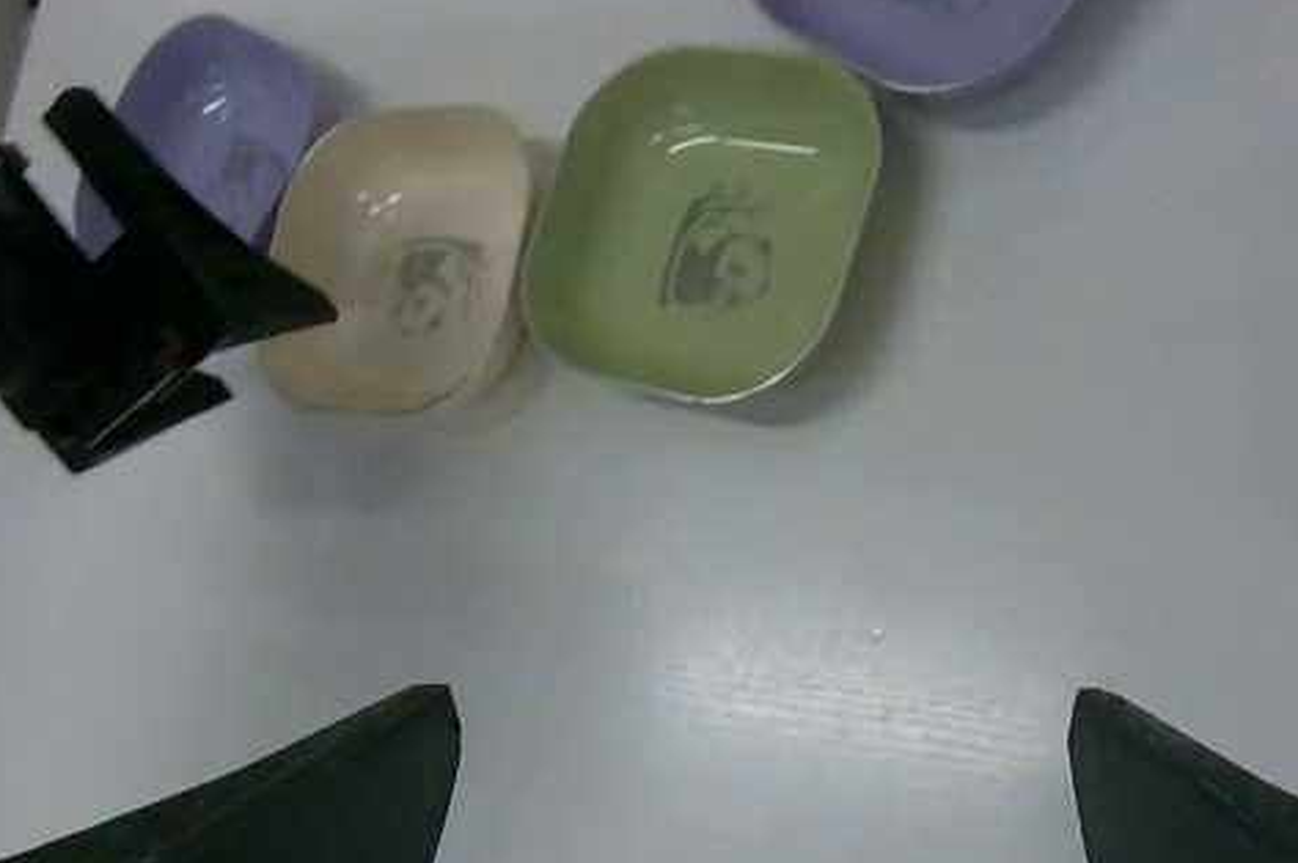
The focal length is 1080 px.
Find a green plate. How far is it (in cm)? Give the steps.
Pixel: (694, 248)
Edge pixels: (646, 386), (758, 52)
Size in the image = √((758 − 646)² + (386 − 52)²) = 352 px
Actual size ≈ 14.2 cm
Distance = focal length × actual size ÷ size in the image = 1080 × 14.2 ÷ 352 = 43.6 cm
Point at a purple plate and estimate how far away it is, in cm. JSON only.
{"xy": [930, 9], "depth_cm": 44.1}
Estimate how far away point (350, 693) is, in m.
0.491
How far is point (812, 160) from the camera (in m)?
0.443
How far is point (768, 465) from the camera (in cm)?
43.3
